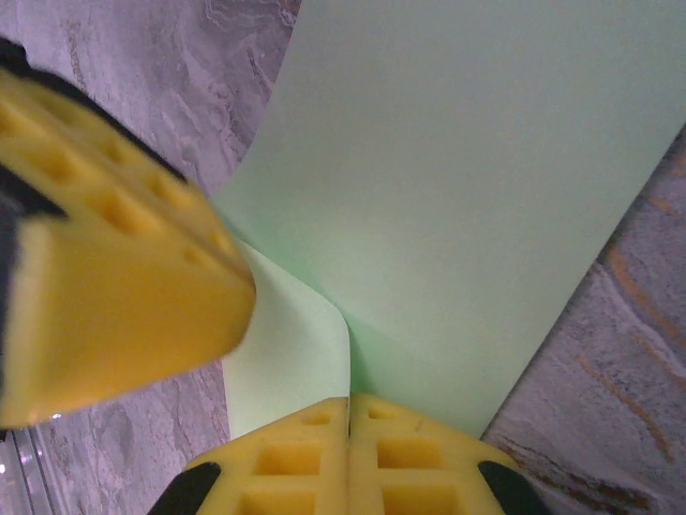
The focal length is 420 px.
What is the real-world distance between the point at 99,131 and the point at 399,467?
0.293ft

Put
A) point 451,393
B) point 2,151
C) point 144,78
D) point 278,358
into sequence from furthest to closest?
point 144,78 > point 278,358 > point 451,393 > point 2,151

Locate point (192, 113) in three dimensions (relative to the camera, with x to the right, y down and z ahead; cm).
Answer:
(-5.6, -5.4, 15.4)

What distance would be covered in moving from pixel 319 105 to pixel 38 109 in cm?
6.2

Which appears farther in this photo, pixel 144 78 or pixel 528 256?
pixel 144 78

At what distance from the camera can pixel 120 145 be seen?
8.9 cm

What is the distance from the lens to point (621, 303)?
0.066 metres

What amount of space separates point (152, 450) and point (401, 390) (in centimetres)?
12.0

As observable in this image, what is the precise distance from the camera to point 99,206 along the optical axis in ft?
0.230

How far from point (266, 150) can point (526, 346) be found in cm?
8.9

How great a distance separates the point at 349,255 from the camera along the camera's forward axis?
0.335 ft

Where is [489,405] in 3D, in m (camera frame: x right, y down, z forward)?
(0.027, 0.028, 0.079)

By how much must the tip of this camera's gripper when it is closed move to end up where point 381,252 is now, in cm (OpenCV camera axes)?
(0.7, -3.7, 0.3)

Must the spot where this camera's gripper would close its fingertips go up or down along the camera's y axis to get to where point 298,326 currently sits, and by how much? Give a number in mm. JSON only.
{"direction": "up", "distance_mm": 17}

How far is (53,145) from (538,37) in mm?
88

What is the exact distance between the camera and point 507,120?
79 mm

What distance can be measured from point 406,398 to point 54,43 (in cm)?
32.3

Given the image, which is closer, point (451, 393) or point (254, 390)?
point (451, 393)

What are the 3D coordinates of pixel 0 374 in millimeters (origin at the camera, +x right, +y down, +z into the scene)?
(-50, 17, 61)

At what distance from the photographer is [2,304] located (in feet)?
0.188

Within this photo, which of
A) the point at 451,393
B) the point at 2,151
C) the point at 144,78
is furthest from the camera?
the point at 144,78

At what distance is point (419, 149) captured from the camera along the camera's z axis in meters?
0.091

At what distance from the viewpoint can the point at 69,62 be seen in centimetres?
25.0

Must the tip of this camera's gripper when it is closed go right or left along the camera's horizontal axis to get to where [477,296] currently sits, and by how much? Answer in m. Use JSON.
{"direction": "right", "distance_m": 0.025}

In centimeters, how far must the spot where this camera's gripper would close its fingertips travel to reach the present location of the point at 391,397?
1.0

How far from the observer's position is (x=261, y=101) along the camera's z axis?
5.03 inches

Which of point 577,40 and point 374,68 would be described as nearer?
point 577,40
